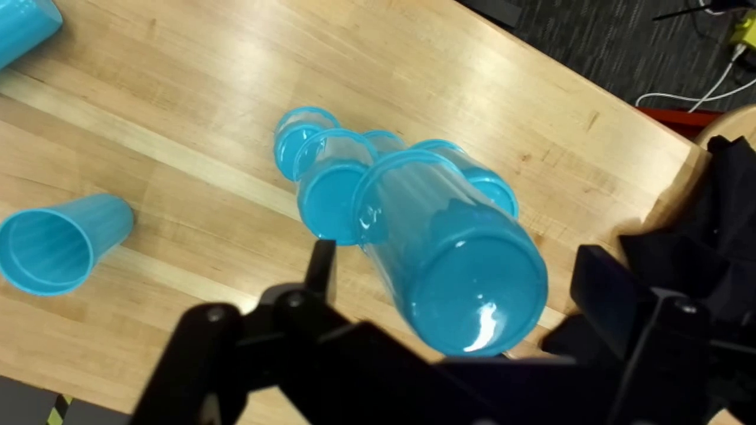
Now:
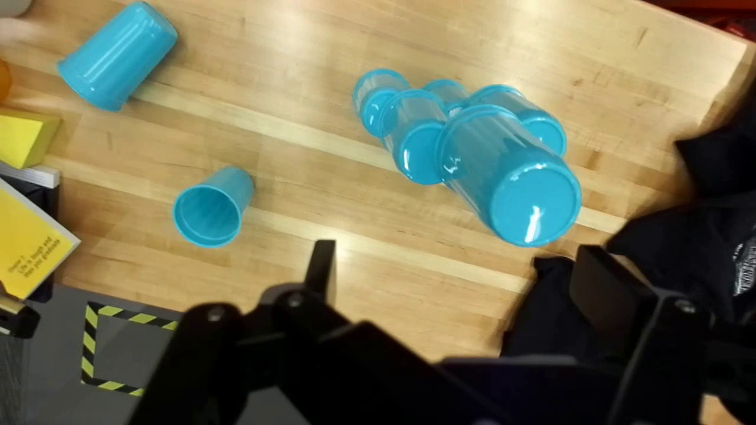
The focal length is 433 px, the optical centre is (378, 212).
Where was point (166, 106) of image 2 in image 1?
[33, 106]
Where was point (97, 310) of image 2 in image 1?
out of view
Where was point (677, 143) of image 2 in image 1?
[620, 237]
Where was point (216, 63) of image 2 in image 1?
[110, 66]
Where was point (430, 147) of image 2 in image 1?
[346, 195]
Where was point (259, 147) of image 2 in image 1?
[149, 175]
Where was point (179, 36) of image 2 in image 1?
[65, 23]
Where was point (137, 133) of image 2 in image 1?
out of view
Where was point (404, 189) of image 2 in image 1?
hidden
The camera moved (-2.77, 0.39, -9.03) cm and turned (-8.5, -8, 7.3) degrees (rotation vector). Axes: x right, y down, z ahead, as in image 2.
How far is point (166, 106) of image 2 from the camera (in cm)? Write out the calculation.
Match in image 1: (33, 106)
Lens distortion: small
Corrected for the turn = (33, 106) rotated by (8.5, 8, -7.3) degrees = (98, 88)
Shift in x = 98 - 166 = -68 px
Pixels from centre = 98 - 378 = -280 px
Depth = (focal length × move right - pixels from centre × move ahead) / shift = (433 × (-2.77) - (-280) × (-9.03)) / (-68) = (-1199.41 - 2528.4) / (-68) = -3727.81 / (-68) = 54.8 cm
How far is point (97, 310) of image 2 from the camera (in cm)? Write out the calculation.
Match in image 1: out of view, so can't triangulate
Estimated depth ≈ 185.7 cm
